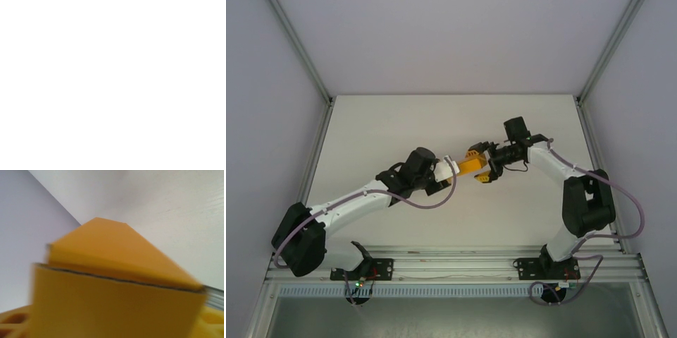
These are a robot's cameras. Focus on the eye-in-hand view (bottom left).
Prompt: What's the left/right, up/down, in/out move that gets the jaws onto the box near (115, 303)?
A: right 0.0 centimetres; up 3.5 centimetres; back 3.2 centimetres
B: right 0.0 centimetres; down 3.5 centimetres; back 3.2 centimetres
Response: A

